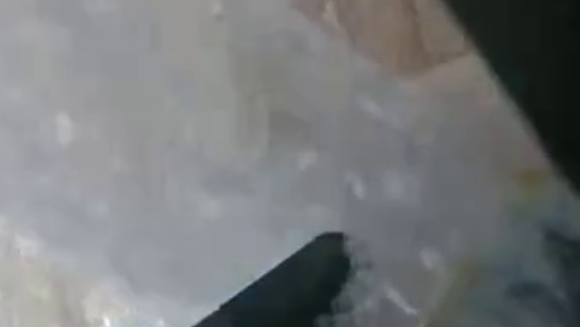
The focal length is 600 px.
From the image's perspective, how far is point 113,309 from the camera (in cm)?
17.0

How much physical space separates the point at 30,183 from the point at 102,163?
0.92 inches

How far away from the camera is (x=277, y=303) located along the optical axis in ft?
0.249

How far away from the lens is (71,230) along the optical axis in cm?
16.4

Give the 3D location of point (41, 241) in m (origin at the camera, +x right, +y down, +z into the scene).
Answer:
(-0.064, 0.020, 0.169)

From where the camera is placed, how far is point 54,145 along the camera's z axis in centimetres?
15.9

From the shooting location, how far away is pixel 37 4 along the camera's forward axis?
165 mm

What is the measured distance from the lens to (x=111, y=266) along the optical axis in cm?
16.3

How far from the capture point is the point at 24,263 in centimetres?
17.2

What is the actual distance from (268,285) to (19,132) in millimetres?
107

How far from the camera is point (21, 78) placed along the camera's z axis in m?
0.163

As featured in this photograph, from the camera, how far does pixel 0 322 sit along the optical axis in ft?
0.568

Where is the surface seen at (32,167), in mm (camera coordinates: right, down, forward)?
(-65, 1, 163)

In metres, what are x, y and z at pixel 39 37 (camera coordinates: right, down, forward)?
(-0.063, -0.032, 0.161)
